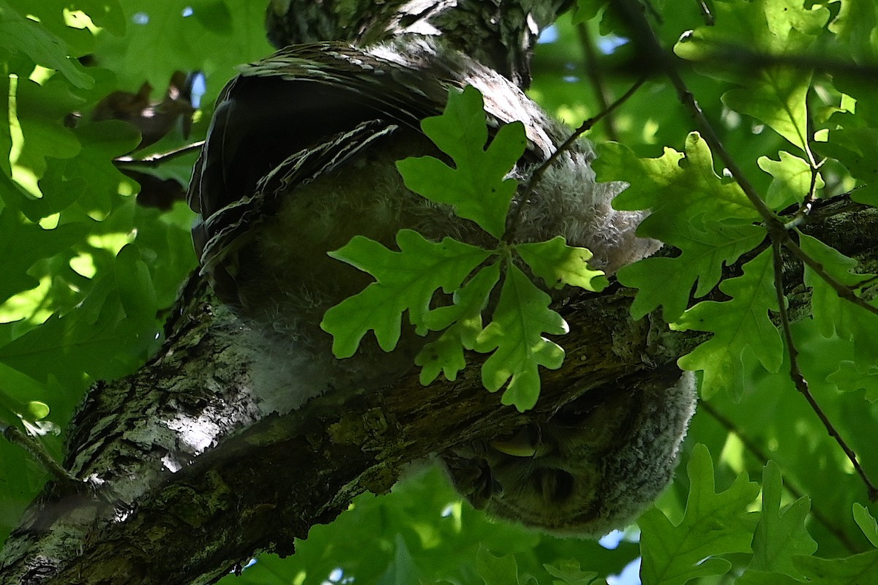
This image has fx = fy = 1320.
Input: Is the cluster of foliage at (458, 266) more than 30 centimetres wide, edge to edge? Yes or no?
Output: no
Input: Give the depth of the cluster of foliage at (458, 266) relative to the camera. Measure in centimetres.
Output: 79.3
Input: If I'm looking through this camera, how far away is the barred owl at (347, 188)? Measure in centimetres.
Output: 96.5
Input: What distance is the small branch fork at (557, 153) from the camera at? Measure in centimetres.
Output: 82.1
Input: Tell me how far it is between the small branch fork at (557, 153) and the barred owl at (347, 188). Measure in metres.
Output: 0.202
